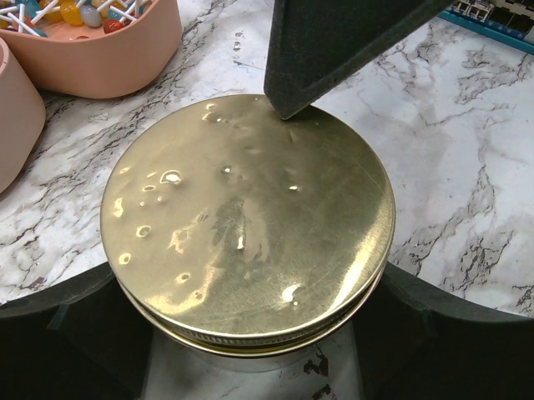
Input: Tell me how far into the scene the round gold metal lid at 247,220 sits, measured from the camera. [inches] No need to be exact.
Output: It's roughly 3 inches from the lens.
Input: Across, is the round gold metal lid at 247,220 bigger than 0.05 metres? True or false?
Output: True
